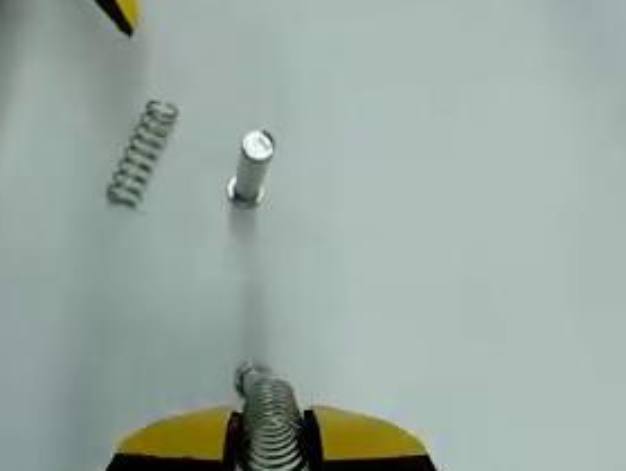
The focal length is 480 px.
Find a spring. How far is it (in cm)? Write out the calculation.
Position in the image: (149, 138)
Opposite edges: (119, 204), (164, 103)
Apparent span = sqrt((164 - 119)^2 + (204 - 103)^2) = 111 px
True span ≈ 5.3 cm
Depth = focal length * true span / apparent span = 480 * 5.3 / 111 = 22.9 cm
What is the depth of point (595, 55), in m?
0.287
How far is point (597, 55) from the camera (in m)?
0.287
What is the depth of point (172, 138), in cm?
22.9
